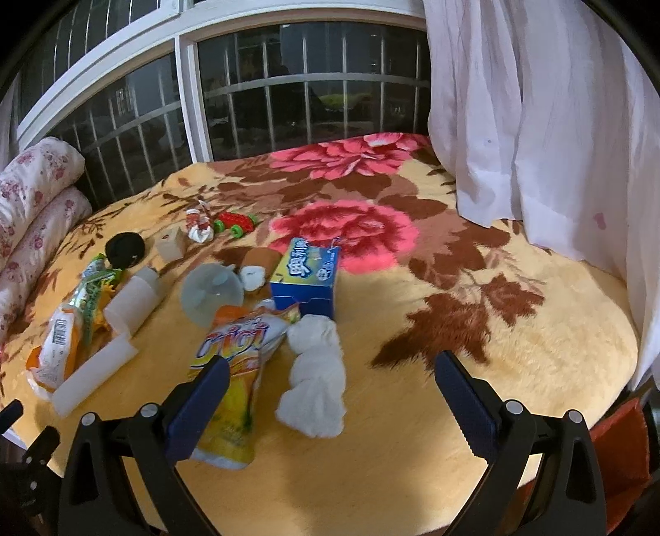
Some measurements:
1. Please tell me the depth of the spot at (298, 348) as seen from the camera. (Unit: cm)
I'd say 16.9 cm.
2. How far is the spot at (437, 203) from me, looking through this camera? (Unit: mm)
The spot at (437, 203) sits about 400 mm away.
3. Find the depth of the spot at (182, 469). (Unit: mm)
It's 115 mm away.
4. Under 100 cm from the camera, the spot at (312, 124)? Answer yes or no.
yes
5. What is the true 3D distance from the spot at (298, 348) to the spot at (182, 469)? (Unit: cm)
My estimate is 12.6 cm.
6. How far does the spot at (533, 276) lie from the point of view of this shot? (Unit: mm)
Around 268 mm.
